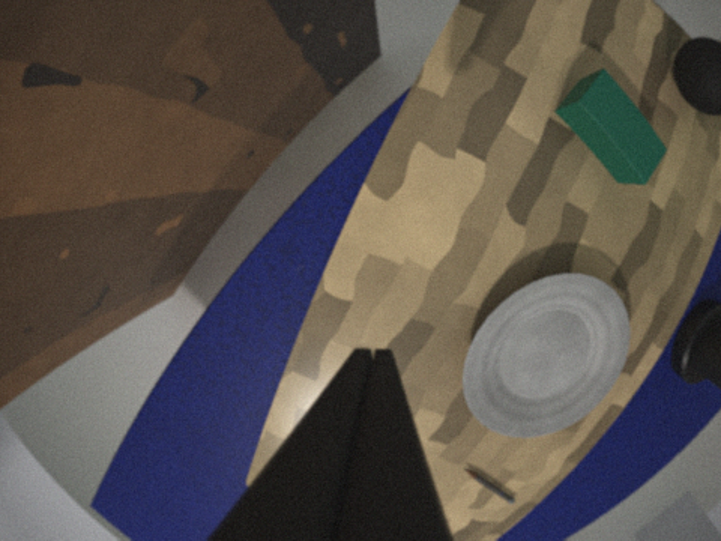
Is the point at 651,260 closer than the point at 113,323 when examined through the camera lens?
Yes

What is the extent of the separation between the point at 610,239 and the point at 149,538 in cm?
84.4

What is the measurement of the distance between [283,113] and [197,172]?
0.870ft

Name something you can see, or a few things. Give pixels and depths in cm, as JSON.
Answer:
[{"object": "ball", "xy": [705, 78], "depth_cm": 11.1}, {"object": "plate", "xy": [547, 355], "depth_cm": 22.1}, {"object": "pencil", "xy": [490, 486], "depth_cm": 25.8}, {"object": "block", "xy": [612, 128], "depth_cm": 14.8}]

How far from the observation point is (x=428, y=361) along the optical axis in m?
0.235

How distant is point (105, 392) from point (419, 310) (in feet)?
6.567

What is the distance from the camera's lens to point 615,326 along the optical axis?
199 millimetres

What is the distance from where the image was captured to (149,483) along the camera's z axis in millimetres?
334

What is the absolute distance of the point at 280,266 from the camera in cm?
23.0

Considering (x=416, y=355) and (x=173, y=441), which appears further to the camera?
(x=173, y=441)

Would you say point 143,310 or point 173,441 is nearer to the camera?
point 173,441

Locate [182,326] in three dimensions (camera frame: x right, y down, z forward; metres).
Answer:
(-0.726, 0.225, 1.205)

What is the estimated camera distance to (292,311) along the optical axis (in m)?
0.238

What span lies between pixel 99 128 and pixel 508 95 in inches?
18.22

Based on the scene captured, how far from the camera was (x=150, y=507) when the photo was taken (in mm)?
357

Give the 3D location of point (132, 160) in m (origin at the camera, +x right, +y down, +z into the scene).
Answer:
(-0.369, -0.173, 0.426)

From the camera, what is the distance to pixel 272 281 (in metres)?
0.234

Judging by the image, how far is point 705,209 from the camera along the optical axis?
176 mm
